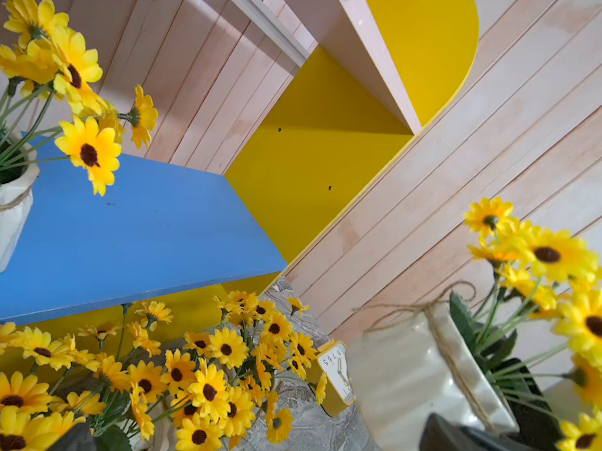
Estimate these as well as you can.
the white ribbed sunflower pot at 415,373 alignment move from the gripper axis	4.3 inches to the right, 3.6 inches down.
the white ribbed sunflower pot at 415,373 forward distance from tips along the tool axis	4.1 inches.
